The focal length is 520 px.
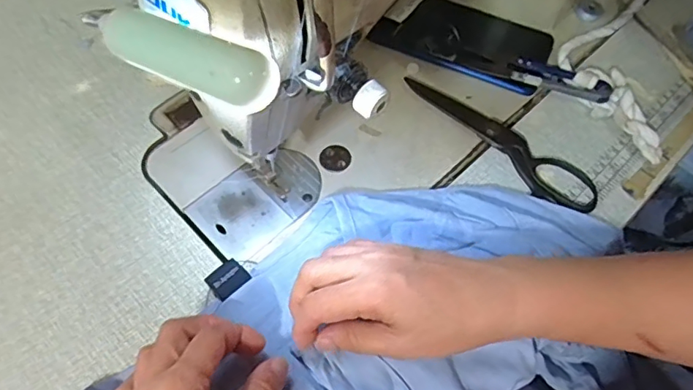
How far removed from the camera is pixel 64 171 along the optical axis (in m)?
0.393

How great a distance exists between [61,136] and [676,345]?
45.2 cm

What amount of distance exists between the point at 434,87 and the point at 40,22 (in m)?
0.361

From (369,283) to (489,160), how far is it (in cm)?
17.8

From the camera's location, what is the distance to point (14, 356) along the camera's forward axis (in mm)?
330

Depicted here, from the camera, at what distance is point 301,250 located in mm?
365

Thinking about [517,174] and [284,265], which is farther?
[517,174]

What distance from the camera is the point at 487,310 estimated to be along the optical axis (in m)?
0.287

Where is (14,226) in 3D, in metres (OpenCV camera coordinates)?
(-0.235, 0.023, 0.370)

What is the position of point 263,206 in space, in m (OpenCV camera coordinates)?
(-0.061, 0.008, 0.387)

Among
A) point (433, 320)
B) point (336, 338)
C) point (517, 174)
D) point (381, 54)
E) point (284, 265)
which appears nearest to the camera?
point (433, 320)

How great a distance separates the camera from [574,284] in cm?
30.2

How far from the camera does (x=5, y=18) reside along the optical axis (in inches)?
18.72

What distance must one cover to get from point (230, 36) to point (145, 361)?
0.629 feet

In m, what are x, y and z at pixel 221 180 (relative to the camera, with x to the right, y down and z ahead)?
(-0.095, -0.011, 0.398)

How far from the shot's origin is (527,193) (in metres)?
0.392

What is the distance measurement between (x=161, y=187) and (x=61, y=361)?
0.439 ft

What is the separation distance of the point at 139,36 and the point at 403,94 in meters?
0.262

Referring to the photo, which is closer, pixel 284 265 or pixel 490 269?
pixel 490 269

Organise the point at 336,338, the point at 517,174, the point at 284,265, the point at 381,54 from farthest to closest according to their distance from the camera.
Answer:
1. the point at 381,54
2. the point at 517,174
3. the point at 284,265
4. the point at 336,338

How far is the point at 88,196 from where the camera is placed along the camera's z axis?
0.384 m

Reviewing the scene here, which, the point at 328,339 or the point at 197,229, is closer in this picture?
the point at 328,339

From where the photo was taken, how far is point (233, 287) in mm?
351
